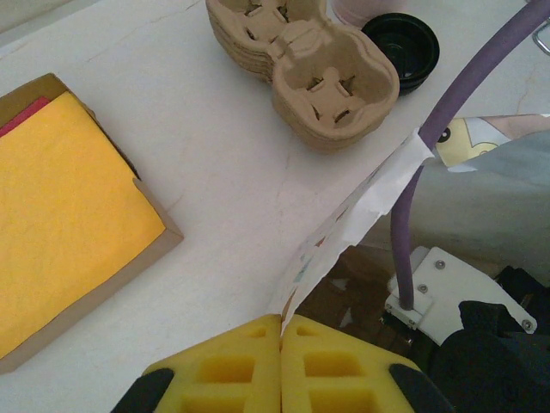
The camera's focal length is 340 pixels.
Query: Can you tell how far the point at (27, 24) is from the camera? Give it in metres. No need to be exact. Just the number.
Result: 0.43
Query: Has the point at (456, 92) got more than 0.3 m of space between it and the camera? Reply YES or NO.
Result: NO
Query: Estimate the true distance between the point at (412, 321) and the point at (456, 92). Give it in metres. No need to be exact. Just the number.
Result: 0.14
